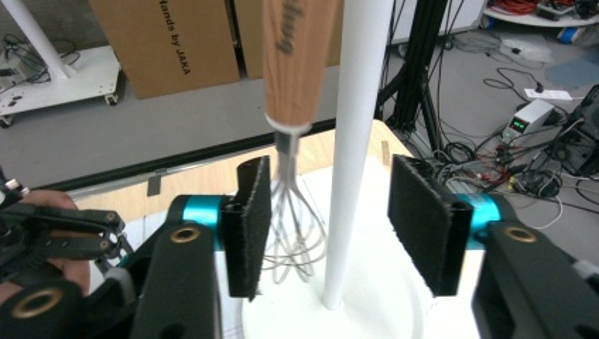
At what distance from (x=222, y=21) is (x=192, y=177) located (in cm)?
139.8

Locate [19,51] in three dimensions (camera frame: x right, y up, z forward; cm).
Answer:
(-167.7, 70.4, 183.0)

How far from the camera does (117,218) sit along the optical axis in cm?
23.4

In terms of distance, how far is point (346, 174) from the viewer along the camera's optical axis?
0.18 metres

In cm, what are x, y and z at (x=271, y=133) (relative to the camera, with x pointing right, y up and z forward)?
(-13.9, 18.2, 157.2)

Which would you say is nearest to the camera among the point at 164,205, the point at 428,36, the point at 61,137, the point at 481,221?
the point at 481,221

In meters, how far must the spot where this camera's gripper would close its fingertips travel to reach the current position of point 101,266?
0.20

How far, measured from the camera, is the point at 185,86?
6.071 ft

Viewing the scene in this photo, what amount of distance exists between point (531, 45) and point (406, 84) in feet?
4.73

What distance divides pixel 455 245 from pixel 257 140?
1.50 meters

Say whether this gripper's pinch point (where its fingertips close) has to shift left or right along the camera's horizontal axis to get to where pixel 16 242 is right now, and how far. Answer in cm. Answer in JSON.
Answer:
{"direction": "left", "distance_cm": 19.8}

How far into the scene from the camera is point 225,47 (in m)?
1.75

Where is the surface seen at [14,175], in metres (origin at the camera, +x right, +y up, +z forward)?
(-1.352, -0.032, 1.451)

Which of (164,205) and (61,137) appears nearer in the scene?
(164,205)

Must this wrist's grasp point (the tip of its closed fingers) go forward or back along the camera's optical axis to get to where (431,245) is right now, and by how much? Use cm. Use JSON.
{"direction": "back", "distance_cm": 3.3}

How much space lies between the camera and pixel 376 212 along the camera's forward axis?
450 mm

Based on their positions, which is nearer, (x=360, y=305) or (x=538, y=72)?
(x=360, y=305)

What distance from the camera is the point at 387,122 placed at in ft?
5.22

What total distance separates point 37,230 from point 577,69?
8.595ft

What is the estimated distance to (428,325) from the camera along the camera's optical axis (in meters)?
0.34

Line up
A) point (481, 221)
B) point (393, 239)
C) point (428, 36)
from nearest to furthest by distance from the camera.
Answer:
point (481, 221)
point (393, 239)
point (428, 36)

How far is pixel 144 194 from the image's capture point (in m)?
0.51

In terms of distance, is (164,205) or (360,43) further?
(164,205)

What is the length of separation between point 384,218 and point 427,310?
13.2cm

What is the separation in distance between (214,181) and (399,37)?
1886 millimetres

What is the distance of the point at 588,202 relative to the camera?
1.23 m

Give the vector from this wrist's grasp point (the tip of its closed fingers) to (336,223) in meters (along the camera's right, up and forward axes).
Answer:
(0.018, -0.033, 0.108)
